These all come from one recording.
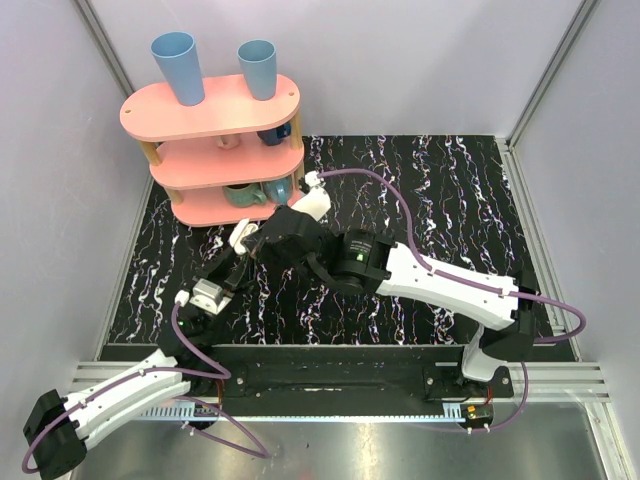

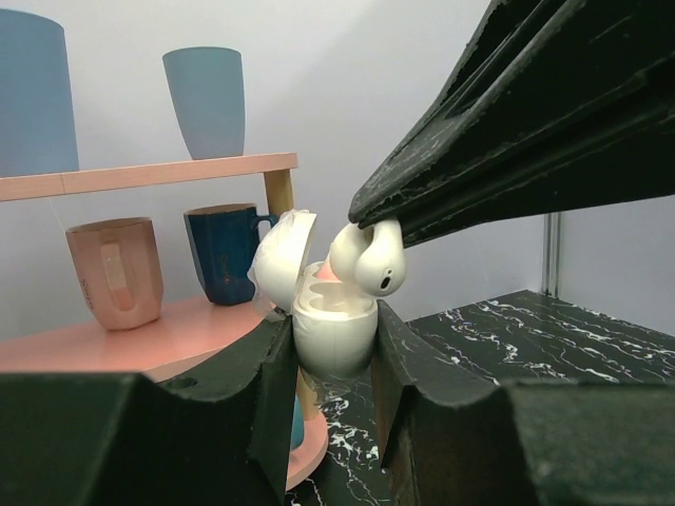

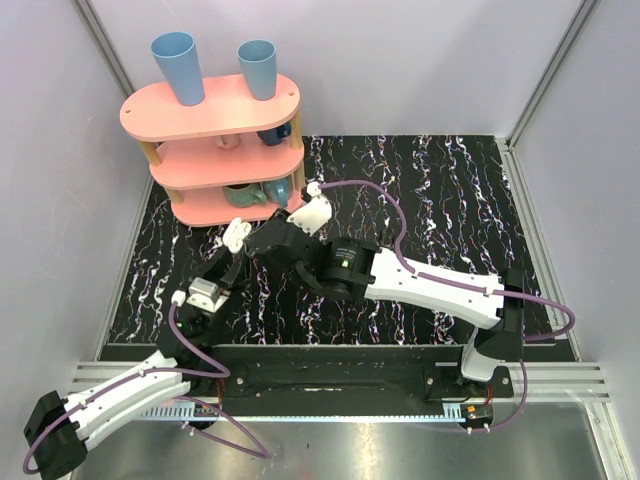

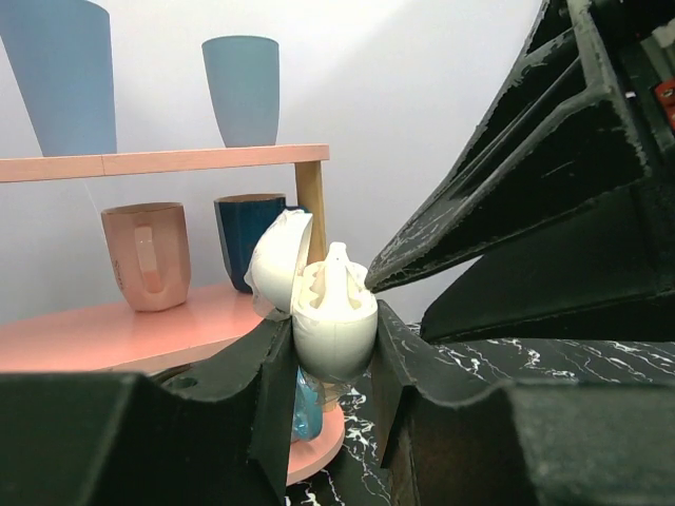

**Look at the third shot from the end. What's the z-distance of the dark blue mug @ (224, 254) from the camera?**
About 45.4 cm.

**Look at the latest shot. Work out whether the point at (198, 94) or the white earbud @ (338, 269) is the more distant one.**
The point at (198, 94).

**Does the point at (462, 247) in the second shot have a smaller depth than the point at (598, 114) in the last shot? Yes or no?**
No.

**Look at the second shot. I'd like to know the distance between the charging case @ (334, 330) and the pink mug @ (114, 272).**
About 35.9 cm.

